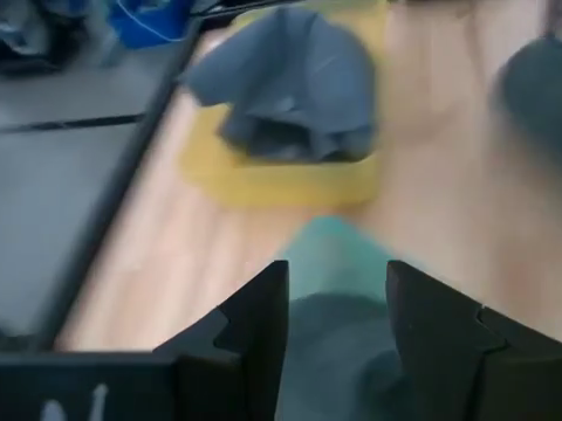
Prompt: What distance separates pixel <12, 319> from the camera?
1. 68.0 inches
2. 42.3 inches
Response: 1

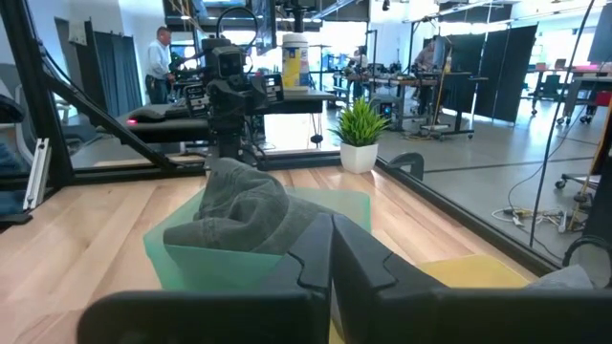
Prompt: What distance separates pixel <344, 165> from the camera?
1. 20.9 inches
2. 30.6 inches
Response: 2

